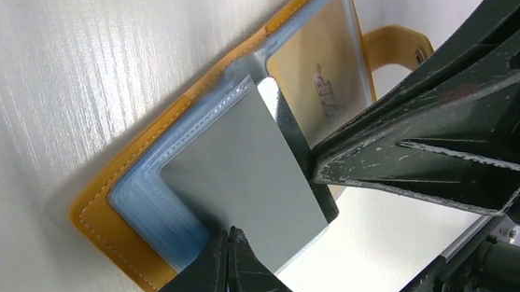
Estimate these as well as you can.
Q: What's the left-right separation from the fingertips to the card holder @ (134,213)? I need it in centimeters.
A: Left 3.1 cm.
